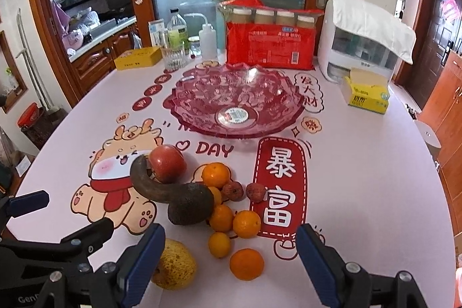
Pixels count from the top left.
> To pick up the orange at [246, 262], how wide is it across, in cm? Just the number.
4.4
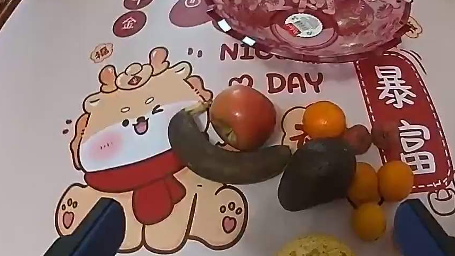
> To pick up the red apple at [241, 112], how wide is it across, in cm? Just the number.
6.4
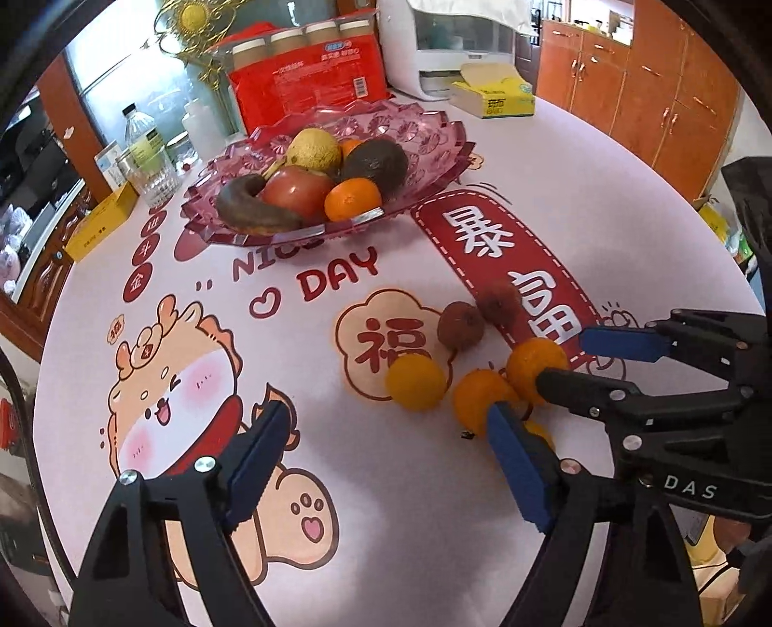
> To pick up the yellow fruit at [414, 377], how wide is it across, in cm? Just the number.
3.4
